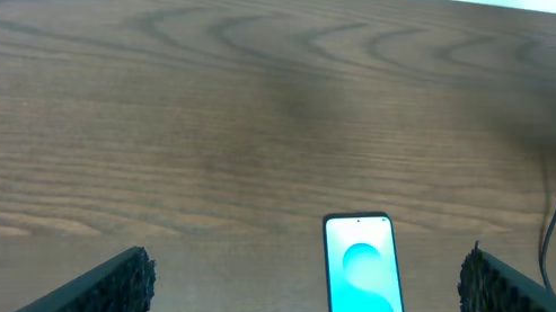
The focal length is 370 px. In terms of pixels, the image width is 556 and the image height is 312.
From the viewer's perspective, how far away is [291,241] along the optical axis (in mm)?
388

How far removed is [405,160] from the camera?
43.4 centimetres

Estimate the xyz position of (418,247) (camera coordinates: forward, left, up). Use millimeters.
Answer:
(398, -157, -101)

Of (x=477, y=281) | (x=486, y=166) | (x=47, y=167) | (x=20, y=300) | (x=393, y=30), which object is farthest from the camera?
(x=393, y=30)

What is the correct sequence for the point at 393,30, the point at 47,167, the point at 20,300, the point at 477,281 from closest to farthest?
the point at 477,281
the point at 20,300
the point at 47,167
the point at 393,30

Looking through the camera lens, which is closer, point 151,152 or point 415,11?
point 151,152

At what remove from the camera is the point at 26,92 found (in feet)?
1.36

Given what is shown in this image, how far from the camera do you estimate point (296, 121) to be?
0.44 meters

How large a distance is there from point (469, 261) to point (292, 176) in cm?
32.5

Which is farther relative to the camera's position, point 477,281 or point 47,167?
point 47,167

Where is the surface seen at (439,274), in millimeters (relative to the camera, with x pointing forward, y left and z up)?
(389, -176, -129)

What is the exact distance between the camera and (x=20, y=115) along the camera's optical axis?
0.41 metres

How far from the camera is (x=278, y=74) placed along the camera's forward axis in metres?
0.46

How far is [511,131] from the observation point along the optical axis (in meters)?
0.47

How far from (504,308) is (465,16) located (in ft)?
1.88

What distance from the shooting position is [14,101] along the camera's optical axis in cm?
41.0

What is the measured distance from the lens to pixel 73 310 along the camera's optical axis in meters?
0.07

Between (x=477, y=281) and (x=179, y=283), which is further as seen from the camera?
(x=179, y=283)

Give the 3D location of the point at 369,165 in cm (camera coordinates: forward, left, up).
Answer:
(42.7, -10.8, -1.1)

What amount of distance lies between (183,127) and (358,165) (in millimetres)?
204

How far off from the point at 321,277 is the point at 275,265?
0.05m

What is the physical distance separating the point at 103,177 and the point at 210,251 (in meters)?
0.13

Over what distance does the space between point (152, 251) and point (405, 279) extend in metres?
0.26
